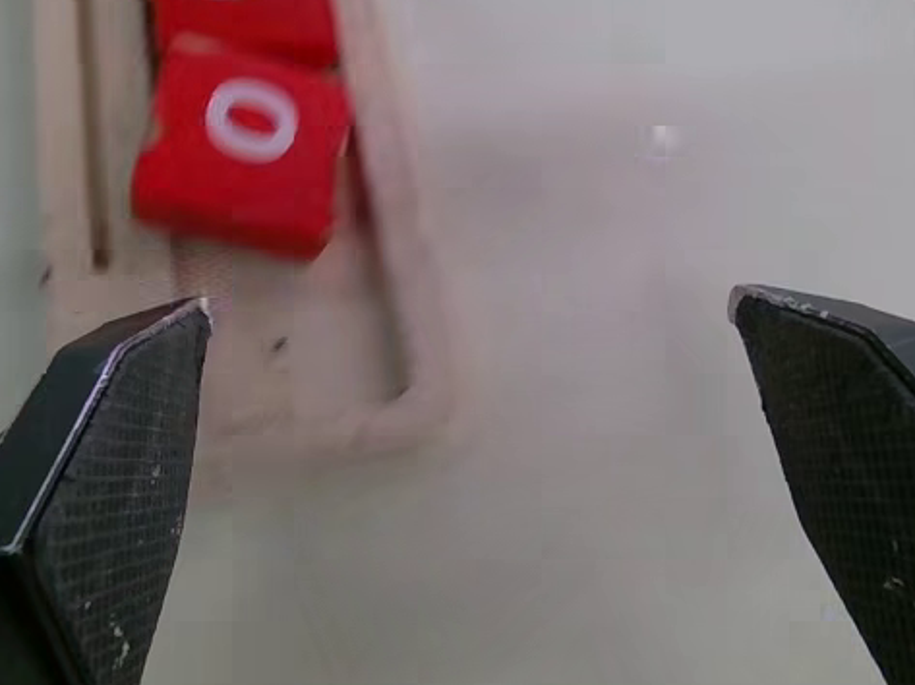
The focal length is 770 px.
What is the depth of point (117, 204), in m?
0.115
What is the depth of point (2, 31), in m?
0.125
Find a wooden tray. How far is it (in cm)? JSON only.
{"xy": [329, 349], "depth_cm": 11.3}
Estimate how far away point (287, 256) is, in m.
0.116
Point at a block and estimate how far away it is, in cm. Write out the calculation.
Pixel: (252, 130)
Opposite edges: (224, 241), (263, 61)
Size in pixels = sqrt((263 - 224)^2 + (241 - 61)^2) = 184 px
Actual size ≈ 3.0 cm
Distance from the camera = focal length * actual size / size in pixels = 770 * 3.0 / 184 = 12.6 cm
